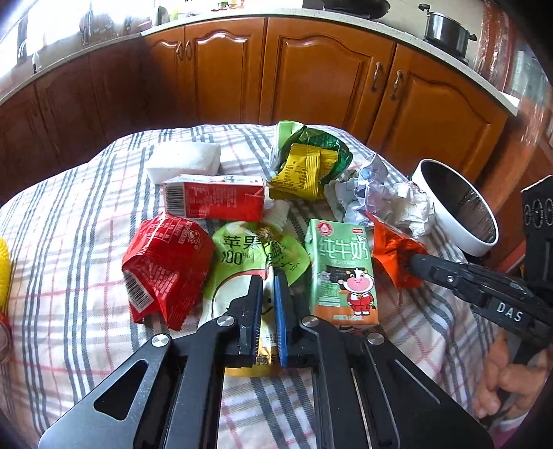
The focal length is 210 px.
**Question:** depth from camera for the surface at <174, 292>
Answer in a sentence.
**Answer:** That's 0.12 meters.

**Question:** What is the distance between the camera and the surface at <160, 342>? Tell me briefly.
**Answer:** Somewhere near 0.06 meters.

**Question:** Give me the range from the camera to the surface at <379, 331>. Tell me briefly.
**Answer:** Looks like 0.14 meters.

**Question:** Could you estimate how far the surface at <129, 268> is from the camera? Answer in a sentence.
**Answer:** The depth is 0.12 meters.

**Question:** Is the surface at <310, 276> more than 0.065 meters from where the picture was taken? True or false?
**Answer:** true

